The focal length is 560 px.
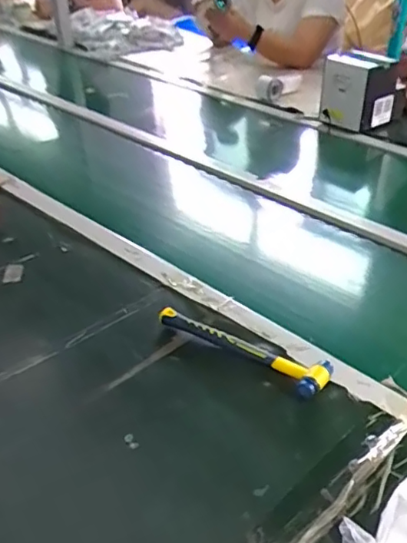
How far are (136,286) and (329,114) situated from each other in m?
0.736

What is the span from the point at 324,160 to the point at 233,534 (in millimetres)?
1104

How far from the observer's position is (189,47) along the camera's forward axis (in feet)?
6.815

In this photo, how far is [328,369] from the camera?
0.656 metres

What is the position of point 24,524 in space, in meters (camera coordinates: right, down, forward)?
(-0.178, 0.250, 0.538)

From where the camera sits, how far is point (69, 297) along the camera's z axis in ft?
2.736

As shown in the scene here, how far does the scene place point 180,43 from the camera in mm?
2068

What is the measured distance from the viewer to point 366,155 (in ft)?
4.495

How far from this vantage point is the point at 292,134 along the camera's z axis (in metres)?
1.931

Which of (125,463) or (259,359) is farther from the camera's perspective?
(259,359)

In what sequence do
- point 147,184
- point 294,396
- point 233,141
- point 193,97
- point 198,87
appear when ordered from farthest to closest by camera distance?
point 193,97, point 233,141, point 198,87, point 147,184, point 294,396

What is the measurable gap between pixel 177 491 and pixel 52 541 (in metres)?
0.127

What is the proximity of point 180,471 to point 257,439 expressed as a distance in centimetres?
9.2

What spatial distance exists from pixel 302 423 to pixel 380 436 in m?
0.087

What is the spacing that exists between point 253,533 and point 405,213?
6.100 ft

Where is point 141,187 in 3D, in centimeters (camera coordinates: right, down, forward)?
(-13.9, -18.8, 132.6)

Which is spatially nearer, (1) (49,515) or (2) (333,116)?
(1) (49,515)

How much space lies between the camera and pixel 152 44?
2.038 m

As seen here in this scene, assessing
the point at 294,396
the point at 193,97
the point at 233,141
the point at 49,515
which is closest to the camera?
the point at 49,515

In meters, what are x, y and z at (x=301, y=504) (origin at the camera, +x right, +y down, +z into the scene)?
(0.096, 0.230, 0.520)

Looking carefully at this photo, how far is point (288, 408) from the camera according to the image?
0.624 meters

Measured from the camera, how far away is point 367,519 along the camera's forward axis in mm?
492
